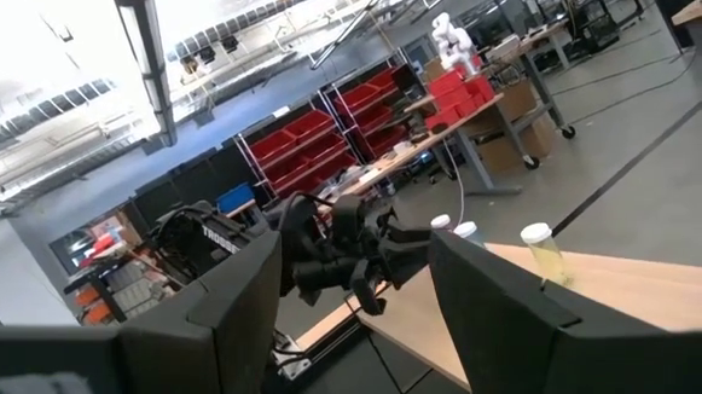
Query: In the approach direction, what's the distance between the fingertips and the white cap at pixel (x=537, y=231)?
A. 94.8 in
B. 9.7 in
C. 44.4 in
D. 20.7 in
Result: B
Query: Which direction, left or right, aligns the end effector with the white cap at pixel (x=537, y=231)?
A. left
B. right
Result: B
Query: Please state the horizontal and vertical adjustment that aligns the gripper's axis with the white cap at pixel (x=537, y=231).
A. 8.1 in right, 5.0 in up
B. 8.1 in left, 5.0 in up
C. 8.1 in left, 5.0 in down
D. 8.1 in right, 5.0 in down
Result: D
